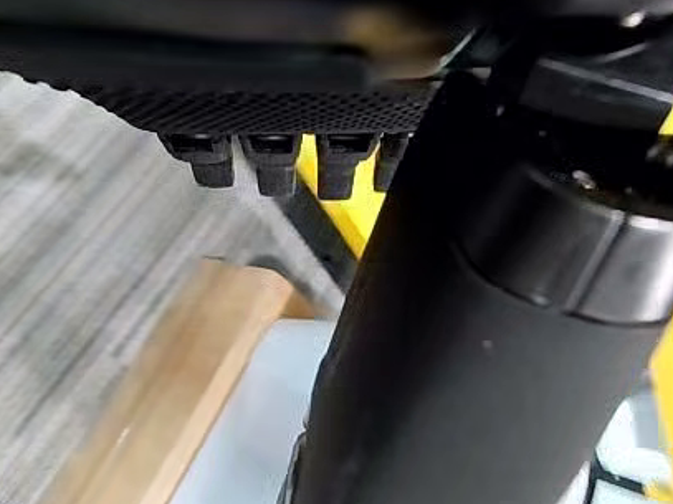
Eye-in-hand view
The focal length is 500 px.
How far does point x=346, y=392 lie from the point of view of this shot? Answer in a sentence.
The camera sees point x=346, y=392 at a depth of 0.066 m.
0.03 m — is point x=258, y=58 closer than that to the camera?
no
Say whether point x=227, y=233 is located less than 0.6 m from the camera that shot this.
no
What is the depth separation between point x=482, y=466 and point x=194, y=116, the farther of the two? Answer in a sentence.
Subtracting the depth of point x=482, y=466 from that of point x=194, y=116 gives 0.024 m.
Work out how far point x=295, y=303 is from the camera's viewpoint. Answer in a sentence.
In this image, the depth of point x=295, y=303 is roughly 0.605 m.
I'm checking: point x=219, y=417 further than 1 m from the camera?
no
